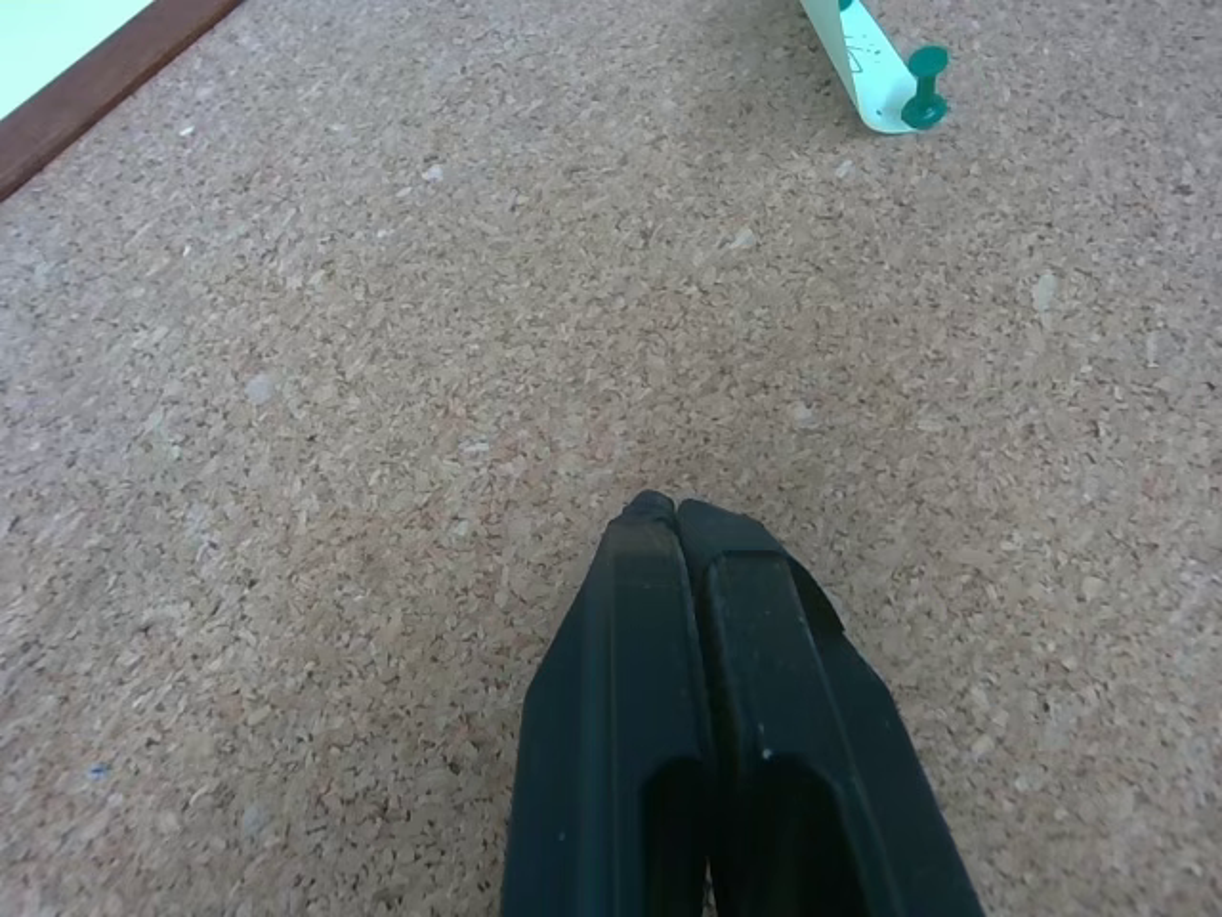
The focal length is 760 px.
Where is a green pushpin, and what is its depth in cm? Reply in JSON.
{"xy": [923, 83], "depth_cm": 13.6}
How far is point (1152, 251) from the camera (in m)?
0.123
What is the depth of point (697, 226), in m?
0.133
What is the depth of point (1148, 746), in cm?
8.9
